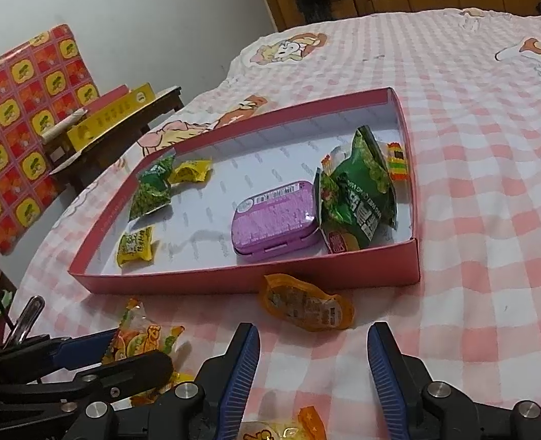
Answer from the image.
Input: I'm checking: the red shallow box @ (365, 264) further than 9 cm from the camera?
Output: Yes.
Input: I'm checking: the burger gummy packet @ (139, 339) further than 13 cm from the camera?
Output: Yes.
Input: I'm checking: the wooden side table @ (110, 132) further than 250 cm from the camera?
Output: No.
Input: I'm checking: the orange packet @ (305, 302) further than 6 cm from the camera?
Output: Yes.
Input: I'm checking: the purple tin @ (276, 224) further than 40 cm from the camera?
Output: No.
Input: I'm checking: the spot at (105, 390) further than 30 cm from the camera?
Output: No.
